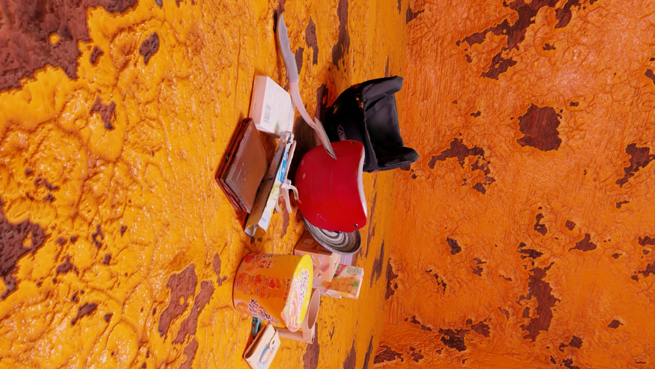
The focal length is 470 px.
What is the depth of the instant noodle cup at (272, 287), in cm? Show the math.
Edge pixels: (232, 292), (311, 292)
Physical span across the line of sight: about 14.2 cm
Apparent span = 311 - 232 = 79 px
Depth = focal length * physical span / apparent span = 470 * 14.2 / 79 = 84.5 cm
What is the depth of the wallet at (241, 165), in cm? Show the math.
Edge pixels: (247, 118), (249, 213)
Physical span across the line of sight: about 15.3 cm
Apparent span = sqrt((249 - 247)^2 + (213 - 118)^2) = 95 px
Depth = focal length * physical span / apparent span = 470 * 15.3 / 95 = 75.7 cm
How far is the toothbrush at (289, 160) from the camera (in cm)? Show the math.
Edge pixels: (295, 140), (285, 185)
Physical span across the line of sight: about 9.2 cm
Apparent span = sqrt((295 - 285)^2 + (185 - 140)^2) = 46 px
Depth = focal length * physical span / apparent span = 470 * 9.2 / 46 = 94.0 cm
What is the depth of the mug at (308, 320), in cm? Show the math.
Edge pixels: (313, 288), (300, 341)
Physical span across the line of sight: about 11.3 cm
Apparent span = sqrt((313 - 300)^2 + (341 - 288)^2) = 55 px
Depth = focal length * physical span / apparent span = 470 * 11.3 / 55 = 96.6 cm
